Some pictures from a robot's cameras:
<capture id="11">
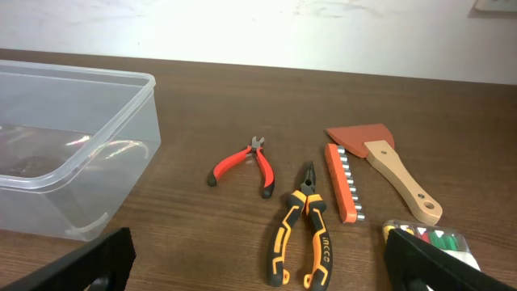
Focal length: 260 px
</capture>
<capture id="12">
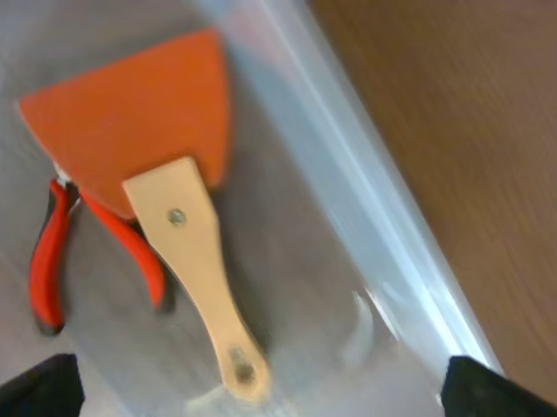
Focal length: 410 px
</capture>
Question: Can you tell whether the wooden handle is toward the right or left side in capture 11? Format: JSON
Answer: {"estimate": "right"}

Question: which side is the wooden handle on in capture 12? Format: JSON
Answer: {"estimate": "left"}

